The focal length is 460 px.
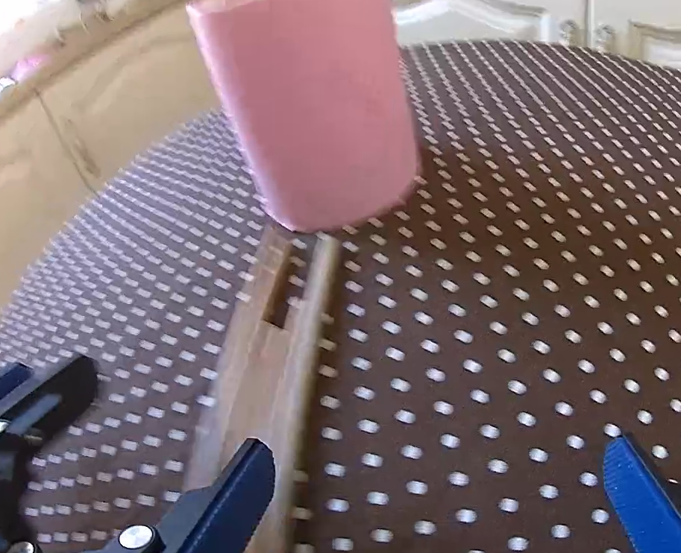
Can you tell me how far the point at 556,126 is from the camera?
0.227 metres

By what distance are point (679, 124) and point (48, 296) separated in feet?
1.306

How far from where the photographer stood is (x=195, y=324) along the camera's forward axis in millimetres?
192

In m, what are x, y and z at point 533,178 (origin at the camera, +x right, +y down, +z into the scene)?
(0.089, -0.048, 0.199)

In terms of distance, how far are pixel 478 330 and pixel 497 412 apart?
1.26 inches

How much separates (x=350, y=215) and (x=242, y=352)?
0.078 meters

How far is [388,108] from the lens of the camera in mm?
187

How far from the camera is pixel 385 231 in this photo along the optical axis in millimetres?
199

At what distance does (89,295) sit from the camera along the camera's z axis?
23.6 cm

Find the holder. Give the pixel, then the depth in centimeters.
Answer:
(318,103), 17.1 centimeters

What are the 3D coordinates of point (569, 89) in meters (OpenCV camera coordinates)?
(0.142, -0.127, 0.256)

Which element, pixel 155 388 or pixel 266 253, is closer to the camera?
pixel 155 388

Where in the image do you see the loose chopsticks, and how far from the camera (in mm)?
[273, 394], 153 mm

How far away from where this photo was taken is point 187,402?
165 millimetres

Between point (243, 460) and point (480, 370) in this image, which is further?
point (480, 370)

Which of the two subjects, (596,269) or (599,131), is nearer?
(596,269)

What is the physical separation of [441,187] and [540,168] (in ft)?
0.163

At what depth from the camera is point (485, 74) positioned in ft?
0.957

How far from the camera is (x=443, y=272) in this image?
17.3cm
